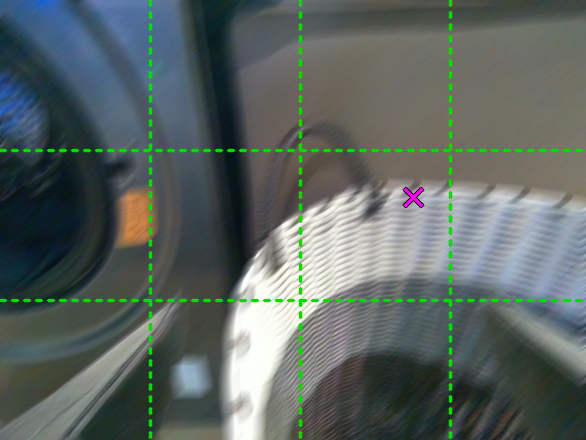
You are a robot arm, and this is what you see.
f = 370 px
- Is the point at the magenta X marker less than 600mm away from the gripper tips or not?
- yes
